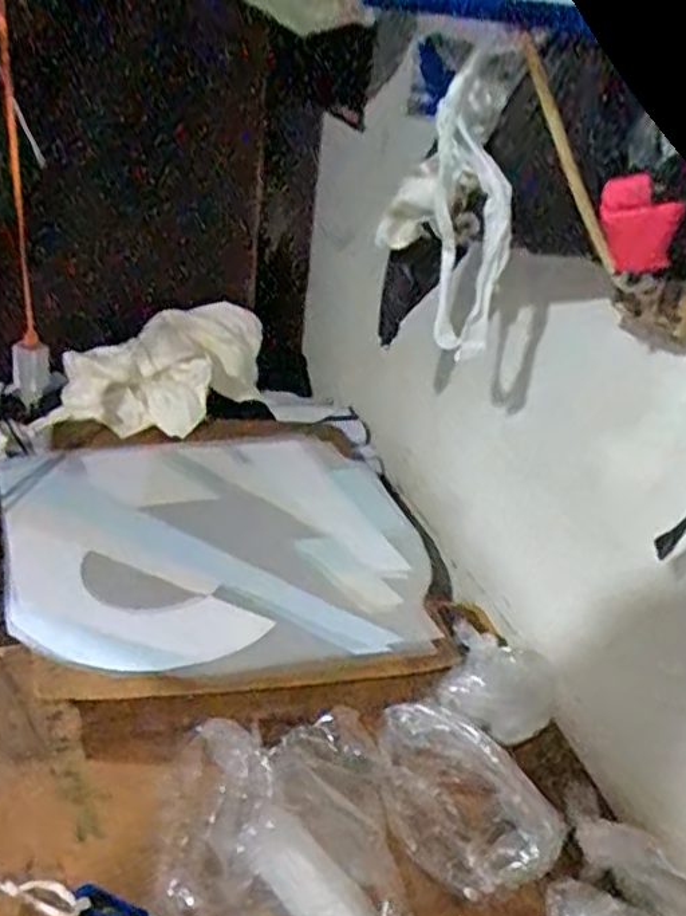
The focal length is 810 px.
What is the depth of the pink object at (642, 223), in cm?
52.8
